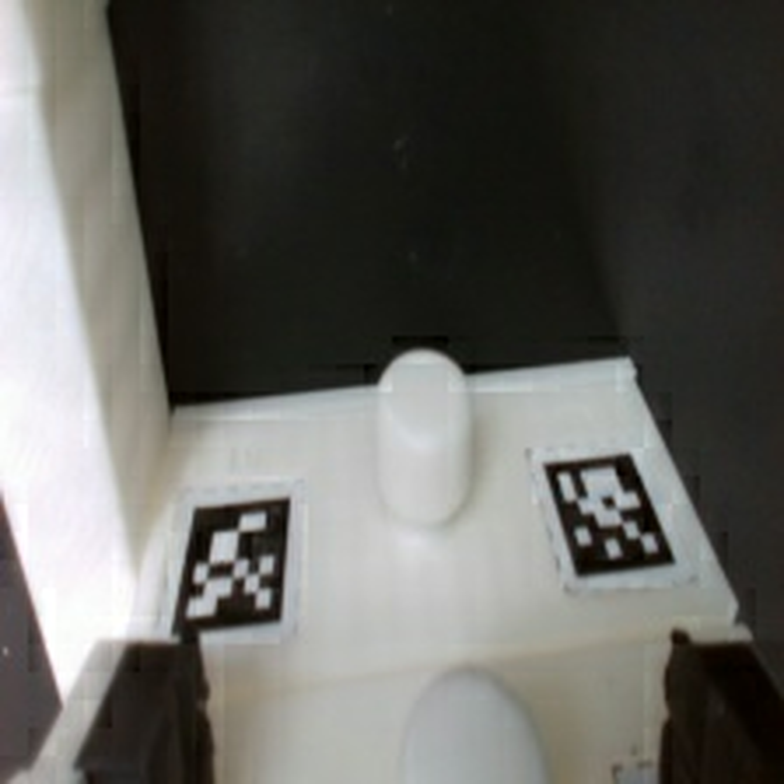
<question>How wide is the stubby rounded knob at pixel (421, 397) from the gripper's point of view? Reply in plain English.</question>
<answer>Close to 0.017 m.</answer>
